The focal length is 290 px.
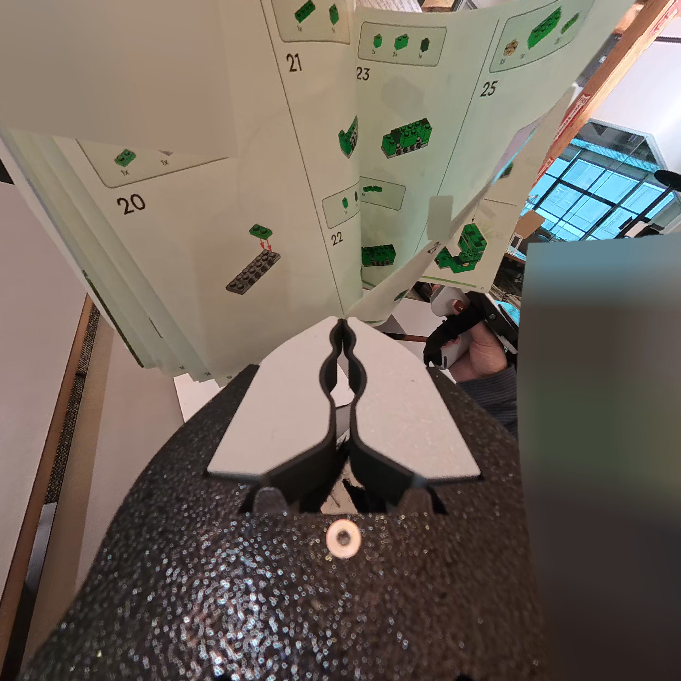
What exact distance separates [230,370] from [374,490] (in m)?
0.135

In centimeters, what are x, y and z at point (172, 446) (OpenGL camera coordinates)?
(-4.1, -2.6, -6.9)

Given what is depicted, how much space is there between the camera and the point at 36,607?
0.169 metres

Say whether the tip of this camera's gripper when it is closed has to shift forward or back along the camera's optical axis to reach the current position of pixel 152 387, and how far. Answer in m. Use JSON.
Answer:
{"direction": "forward", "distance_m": 0.151}

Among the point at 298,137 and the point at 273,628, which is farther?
the point at 298,137

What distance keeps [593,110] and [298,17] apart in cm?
439.3

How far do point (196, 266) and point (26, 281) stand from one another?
0.248 m

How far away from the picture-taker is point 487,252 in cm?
28.3

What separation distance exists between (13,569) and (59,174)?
7.69 inches

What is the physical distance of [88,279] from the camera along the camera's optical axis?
0.444 feet

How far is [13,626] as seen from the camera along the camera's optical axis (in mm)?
149

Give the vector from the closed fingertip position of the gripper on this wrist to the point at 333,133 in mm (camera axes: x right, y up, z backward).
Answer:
(-4, 108, -17)

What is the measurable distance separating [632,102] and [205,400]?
5880 mm

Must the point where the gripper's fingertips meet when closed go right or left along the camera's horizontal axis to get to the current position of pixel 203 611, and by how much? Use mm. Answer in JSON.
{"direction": "left", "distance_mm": 21}

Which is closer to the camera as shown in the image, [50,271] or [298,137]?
[298,137]

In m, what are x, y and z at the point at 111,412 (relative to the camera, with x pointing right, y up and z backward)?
(-0.209, -0.066, -0.261)

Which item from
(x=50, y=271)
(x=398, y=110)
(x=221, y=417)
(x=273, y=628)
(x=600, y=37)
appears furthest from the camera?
(x=50, y=271)

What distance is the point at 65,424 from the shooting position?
0.240 meters

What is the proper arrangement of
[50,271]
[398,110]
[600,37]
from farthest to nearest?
[50,271] > [398,110] > [600,37]

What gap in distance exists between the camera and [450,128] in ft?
0.678

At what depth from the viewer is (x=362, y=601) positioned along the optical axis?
0.043 metres

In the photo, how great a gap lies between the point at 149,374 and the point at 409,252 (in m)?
0.291

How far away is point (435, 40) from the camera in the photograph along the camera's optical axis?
184 millimetres

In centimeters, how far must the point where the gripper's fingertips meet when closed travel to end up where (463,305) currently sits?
23.8

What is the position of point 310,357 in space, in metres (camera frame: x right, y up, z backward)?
(-0.010, -0.006, -0.100)

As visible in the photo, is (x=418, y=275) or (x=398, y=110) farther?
(x=398, y=110)

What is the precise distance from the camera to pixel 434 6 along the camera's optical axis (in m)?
3.363
